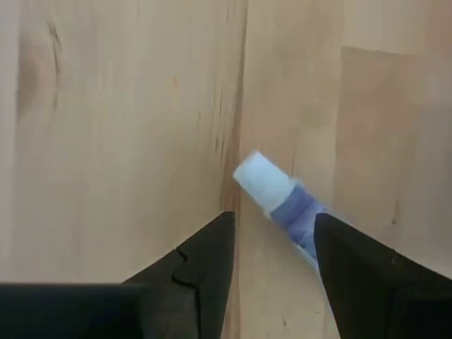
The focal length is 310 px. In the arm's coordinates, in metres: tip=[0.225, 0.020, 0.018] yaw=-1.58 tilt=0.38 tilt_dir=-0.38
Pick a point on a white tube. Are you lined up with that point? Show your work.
White tube: pixel (279, 200)
Where the gripper would land: (273, 218)
Offset right in the picture ≈ 0.002 m
Offset up in the picture ≈ 0.007 m
Picture right, in the arm's axes = (cos(yaw), sin(yaw)) = (cos(-1.58), sin(-1.58)) = (-0.009, -1.000)
Picture up, in the arm's axes = (-sin(yaw), cos(yaw)) = (1.000, -0.009)
Move = offset right · picture right + offset up · picture up = 0.002 · (-0.009, -1.000) + 0.007 · (1.000, -0.009) = (0.007, -0.002) m
New position = tip + move = (0.225, 0.020) + (0.007, -0.002) = (0.232, 0.018) m
Distance to move = √(0.007² + (-0.002)²) = 0.007 m
Lined up (within 0.02 m)? 0.007 < 0.02, so yes
